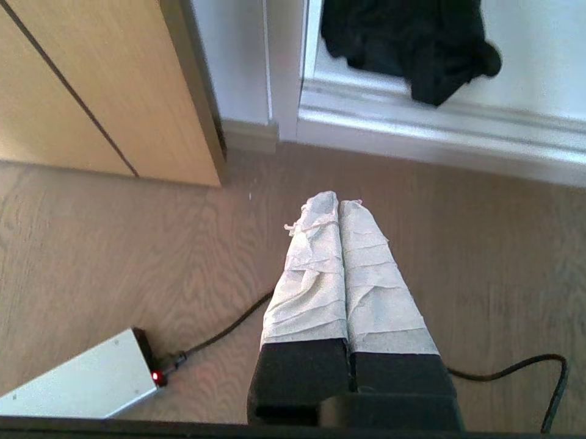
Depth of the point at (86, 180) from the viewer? 75.3 cm
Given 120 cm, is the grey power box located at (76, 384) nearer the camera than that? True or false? True
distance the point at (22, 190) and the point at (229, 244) 40.8 cm
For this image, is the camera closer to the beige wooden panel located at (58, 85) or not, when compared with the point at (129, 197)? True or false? True
